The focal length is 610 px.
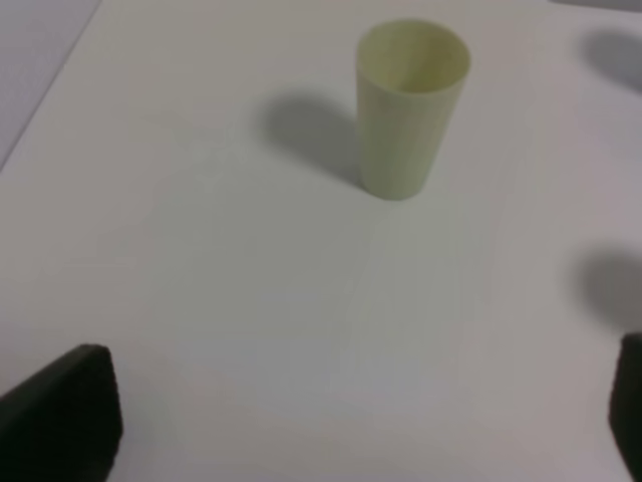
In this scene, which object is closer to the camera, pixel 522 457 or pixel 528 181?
pixel 522 457

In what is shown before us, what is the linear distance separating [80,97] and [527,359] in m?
0.373

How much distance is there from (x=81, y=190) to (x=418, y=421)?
265 millimetres

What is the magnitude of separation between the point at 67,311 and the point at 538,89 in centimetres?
38.4

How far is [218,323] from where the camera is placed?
349 mm

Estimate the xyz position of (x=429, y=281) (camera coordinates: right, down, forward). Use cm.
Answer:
(6.7, 2.7, 37.1)

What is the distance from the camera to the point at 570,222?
1.326ft

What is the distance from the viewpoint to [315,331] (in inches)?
13.66

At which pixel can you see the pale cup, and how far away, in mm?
(411,104), 318 mm

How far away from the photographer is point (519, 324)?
0.353 metres

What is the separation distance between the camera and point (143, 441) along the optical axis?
0.305 meters

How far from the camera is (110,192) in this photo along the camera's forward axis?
0.413 metres

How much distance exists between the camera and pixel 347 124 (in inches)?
18.19

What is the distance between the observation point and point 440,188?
0.422 metres

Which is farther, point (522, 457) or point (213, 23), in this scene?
point (213, 23)

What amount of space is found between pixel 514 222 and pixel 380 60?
0.460ft

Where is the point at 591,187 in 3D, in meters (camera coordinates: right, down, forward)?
(0.187, -0.035, 0.425)
